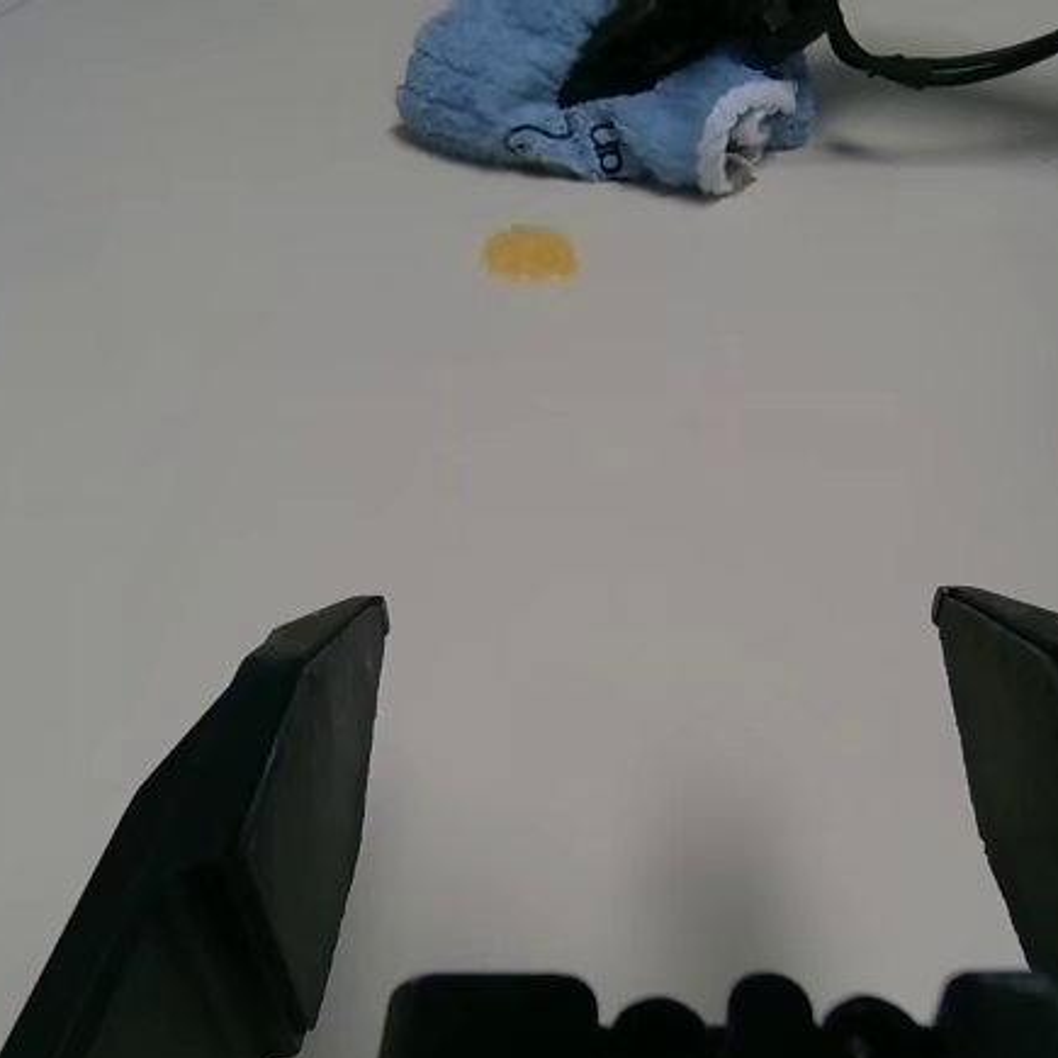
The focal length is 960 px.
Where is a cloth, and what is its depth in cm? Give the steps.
Location: (494, 59)
Edge pixels: (409, 60), (808, 122)
Span in the image = √((808 − 409)² + (122 − 60)²) = 404 px
True span ≈ 17.0 cm
Depth = focal length × true span ÷ span in the image = 960 × 17.0 ÷ 404 = 40.4 cm
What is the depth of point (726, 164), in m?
0.389
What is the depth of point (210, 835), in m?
0.080
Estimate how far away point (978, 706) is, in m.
0.114
